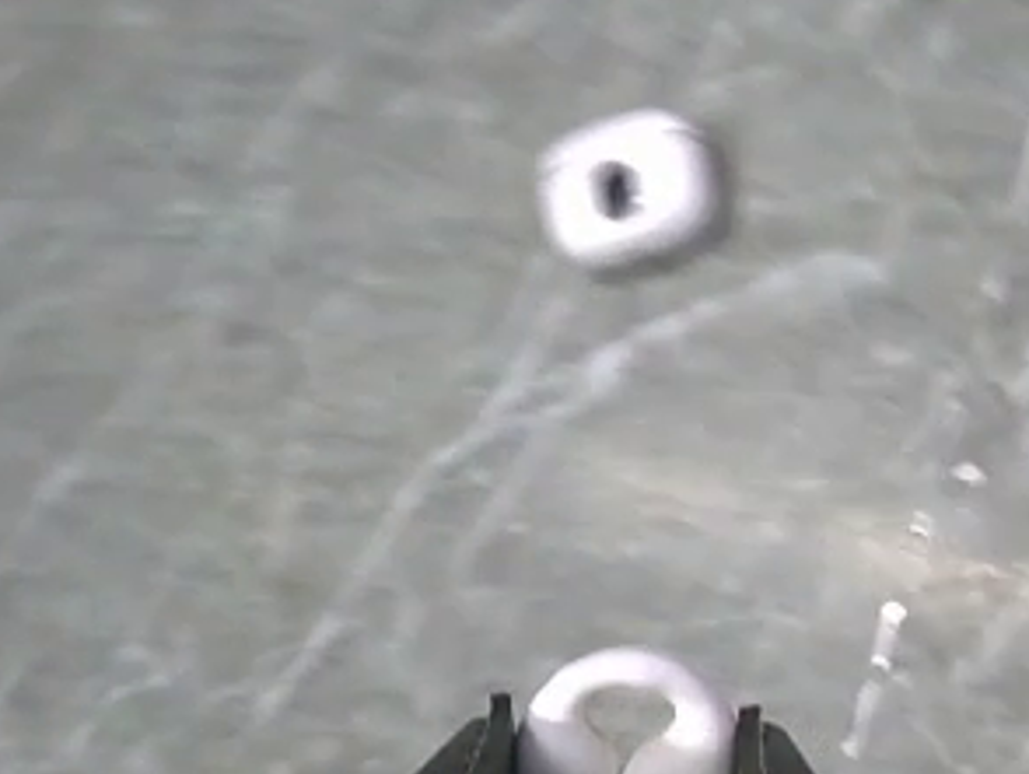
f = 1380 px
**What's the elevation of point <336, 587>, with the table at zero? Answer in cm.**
0.0 centimetres

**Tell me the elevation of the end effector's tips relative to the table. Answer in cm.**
24.9 centimetres

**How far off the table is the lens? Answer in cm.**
38.8 centimetres

